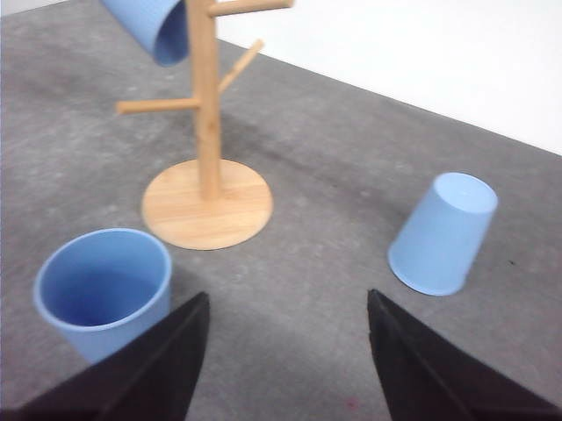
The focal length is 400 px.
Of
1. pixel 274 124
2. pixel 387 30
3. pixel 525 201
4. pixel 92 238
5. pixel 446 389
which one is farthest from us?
pixel 387 30

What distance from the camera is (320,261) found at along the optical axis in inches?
16.82

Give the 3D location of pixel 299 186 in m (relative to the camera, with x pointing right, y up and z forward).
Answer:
(0.015, 0.030, 0.515)

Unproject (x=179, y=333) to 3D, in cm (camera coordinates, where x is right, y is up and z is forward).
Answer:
(-2.6, -3.0, 9.6)

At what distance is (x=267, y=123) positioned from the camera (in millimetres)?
616

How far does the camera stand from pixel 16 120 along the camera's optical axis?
55.6 cm

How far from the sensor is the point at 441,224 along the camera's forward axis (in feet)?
1.189

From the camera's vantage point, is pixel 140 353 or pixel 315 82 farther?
pixel 315 82

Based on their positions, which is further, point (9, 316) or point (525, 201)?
point (525, 201)

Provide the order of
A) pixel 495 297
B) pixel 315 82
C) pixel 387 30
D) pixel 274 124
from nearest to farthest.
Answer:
pixel 495 297
pixel 274 124
pixel 387 30
pixel 315 82

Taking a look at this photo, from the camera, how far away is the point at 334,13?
0.690 m

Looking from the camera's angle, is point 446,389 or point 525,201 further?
point 525,201

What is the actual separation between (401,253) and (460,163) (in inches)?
9.69

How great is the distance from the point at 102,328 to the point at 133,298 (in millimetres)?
98

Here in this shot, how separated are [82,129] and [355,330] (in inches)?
17.90

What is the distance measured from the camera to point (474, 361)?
0.084 metres

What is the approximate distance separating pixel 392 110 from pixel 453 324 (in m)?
0.405

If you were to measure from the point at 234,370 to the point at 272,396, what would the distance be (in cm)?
3.8

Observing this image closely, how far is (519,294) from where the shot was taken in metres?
0.422

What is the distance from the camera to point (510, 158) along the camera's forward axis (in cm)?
60.8

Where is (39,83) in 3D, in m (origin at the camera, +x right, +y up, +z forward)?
(-0.396, 0.200, 0.633)

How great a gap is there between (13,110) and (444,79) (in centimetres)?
66.2

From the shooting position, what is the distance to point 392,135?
62.5cm
